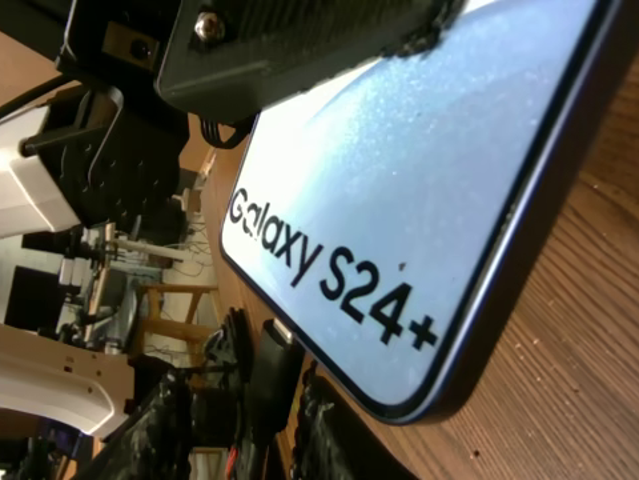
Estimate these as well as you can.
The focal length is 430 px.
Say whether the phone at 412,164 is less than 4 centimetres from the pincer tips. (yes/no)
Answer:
No.
